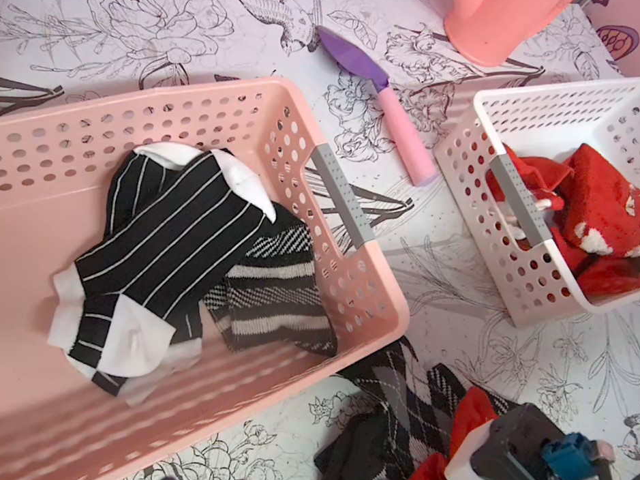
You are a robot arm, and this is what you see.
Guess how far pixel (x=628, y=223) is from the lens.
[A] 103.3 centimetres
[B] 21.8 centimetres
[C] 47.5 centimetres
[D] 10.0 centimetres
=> [C]
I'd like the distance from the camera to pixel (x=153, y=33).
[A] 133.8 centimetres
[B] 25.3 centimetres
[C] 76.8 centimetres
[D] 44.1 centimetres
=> [D]
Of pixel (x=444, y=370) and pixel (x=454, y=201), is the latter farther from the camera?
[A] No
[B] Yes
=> [B]
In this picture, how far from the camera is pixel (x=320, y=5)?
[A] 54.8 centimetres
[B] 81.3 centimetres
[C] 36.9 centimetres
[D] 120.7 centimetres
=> [A]
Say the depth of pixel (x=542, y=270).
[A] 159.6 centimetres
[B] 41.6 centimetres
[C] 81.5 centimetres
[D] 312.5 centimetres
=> [B]
